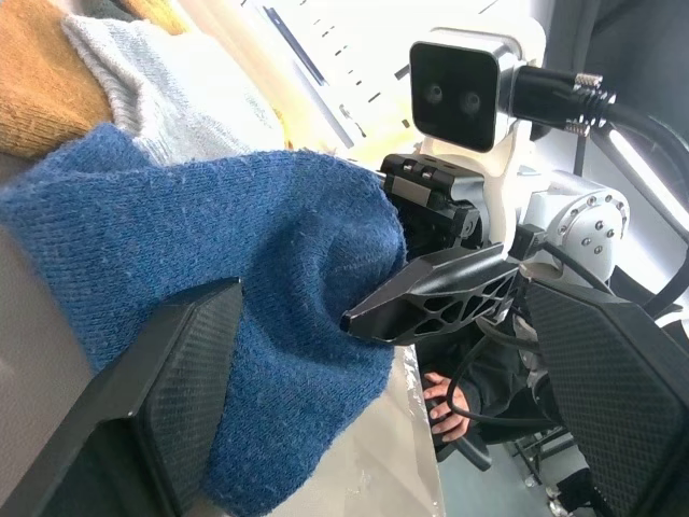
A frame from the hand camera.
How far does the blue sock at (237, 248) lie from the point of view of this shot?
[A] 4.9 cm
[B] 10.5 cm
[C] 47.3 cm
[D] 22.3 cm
[B]
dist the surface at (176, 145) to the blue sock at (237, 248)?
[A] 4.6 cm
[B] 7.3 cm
[B]
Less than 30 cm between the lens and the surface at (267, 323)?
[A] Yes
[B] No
[A]
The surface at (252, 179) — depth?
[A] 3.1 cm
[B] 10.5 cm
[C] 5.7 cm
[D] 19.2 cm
[B]
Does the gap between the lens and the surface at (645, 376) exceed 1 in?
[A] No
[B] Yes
[B]
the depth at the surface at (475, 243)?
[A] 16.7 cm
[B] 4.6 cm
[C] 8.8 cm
[A]
